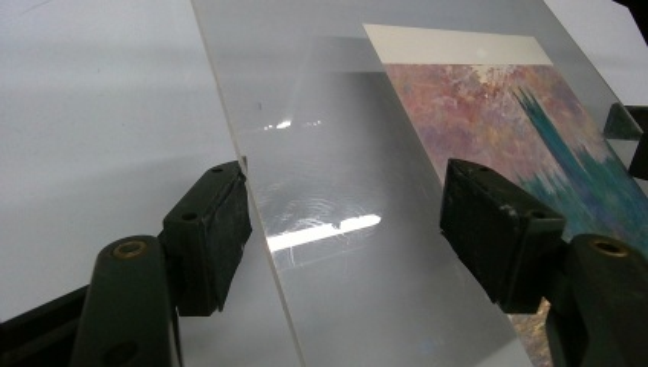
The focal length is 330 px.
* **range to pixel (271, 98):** 5.5 in
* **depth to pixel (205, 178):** 3.5 in
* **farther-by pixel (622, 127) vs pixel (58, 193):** 4.3 in
